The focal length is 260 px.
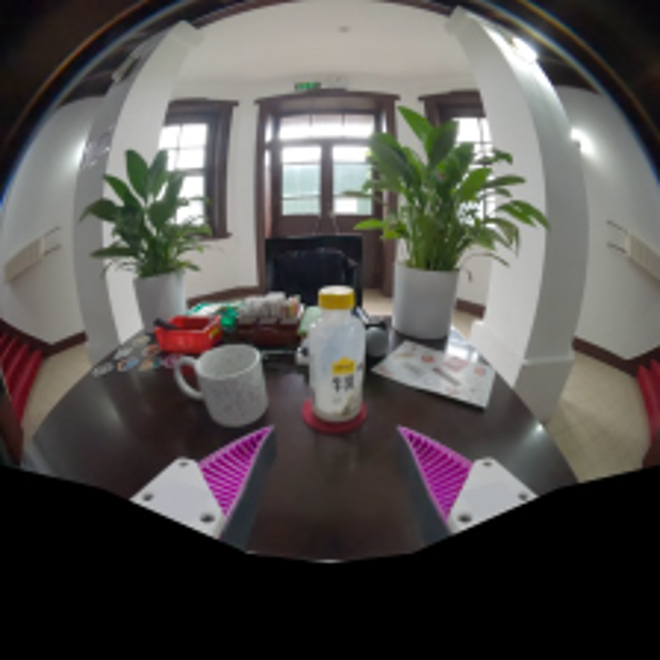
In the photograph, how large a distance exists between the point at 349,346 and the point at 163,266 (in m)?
0.565

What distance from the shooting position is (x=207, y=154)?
252.0 cm

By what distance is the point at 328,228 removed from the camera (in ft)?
10.990

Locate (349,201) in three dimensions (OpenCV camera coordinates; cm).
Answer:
(25.0, -173.0, 321.0)

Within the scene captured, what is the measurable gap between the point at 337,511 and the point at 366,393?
20.5 centimetres

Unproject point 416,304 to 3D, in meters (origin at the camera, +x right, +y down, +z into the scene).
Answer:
(0.187, -0.052, 0.538)

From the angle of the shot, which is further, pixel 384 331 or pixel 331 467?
pixel 384 331

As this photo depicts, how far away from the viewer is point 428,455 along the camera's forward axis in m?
0.111

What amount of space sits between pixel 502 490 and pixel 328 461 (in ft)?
0.752

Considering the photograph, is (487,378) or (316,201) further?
(316,201)

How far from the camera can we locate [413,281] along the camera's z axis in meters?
0.521

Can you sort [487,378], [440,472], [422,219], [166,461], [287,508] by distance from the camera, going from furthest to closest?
[422,219] → [487,378] → [166,461] → [287,508] → [440,472]

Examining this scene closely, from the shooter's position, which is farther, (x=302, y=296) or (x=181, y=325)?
(x=302, y=296)

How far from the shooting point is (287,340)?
51.6cm

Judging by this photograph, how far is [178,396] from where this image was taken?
36.0cm

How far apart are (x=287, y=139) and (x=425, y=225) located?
345.7 centimetres

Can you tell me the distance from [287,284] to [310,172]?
280.5cm

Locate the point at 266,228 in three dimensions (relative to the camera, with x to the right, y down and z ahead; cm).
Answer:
(-83.9, -131.8, 313.0)

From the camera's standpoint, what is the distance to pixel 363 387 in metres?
0.401

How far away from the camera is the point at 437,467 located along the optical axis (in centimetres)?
9.9

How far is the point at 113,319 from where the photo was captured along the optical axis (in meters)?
0.990

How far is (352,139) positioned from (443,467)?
3.820m

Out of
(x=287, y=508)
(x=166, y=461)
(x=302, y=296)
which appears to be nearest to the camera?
(x=287, y=508)
